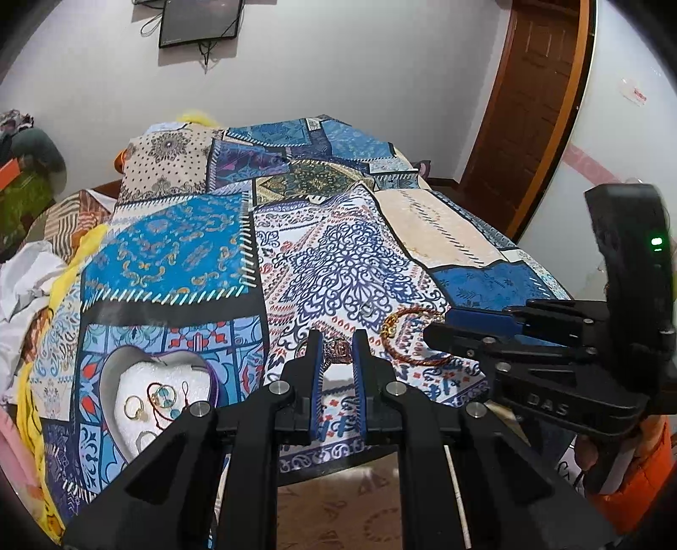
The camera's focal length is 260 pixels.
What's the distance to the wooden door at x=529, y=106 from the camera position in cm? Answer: 117.5 cm
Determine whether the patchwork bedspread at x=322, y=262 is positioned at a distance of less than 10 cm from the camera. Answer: no
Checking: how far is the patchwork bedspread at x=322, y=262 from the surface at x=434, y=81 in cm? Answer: 186.6 cm
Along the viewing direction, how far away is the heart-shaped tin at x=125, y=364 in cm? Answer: 14.0 cm
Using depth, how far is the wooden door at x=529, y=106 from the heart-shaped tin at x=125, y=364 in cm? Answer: 221.4 cm
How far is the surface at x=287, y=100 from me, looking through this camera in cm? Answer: 119.1 cm
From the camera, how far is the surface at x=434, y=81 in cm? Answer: 135.9 cm
